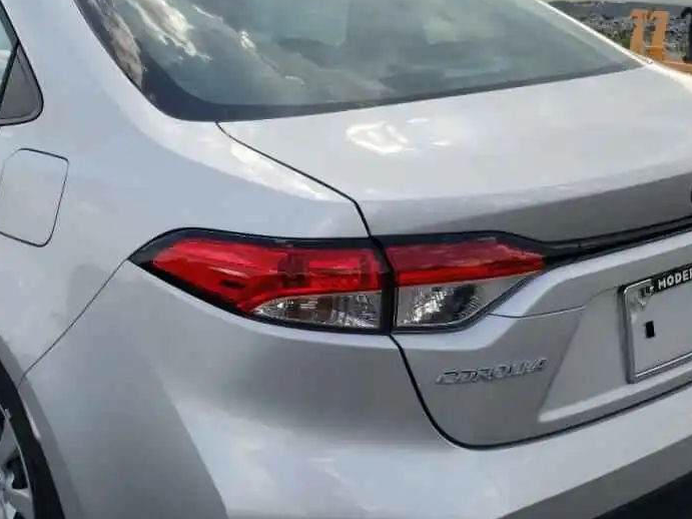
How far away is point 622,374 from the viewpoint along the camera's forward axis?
2030 millimetres

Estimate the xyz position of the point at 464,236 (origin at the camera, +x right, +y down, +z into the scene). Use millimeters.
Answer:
(193, -36, 1800)

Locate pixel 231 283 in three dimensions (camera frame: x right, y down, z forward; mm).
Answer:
(-191, 39, 1790)

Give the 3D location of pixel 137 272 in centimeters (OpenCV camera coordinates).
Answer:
(-37, 2, 190)

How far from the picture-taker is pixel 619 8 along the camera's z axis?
107ft

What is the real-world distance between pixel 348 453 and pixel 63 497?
646 mm

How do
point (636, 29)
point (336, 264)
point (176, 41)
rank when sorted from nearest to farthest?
point (336, 264) < point (176, 41) < point (636, 29)

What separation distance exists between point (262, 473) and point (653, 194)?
2.84 feet

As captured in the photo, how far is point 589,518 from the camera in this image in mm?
1948

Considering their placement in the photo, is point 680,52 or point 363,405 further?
point 680,52

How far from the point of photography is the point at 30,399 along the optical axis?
6.87ft

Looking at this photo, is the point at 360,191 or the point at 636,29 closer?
the point at 360,191

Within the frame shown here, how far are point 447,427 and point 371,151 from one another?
512 millimetres

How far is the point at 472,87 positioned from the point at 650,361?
0.73 metres

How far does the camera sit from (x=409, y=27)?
2.69 metres

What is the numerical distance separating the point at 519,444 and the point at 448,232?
0.40 m

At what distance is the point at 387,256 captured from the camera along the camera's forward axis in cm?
177

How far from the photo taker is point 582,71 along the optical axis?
267 centimetres

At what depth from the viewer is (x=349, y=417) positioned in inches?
70.6

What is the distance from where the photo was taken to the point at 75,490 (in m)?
2.03

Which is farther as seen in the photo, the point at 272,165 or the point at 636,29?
the point at 636,29

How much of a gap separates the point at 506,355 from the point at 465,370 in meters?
0.08

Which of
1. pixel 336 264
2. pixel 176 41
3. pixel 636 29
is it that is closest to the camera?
pixel 336 264
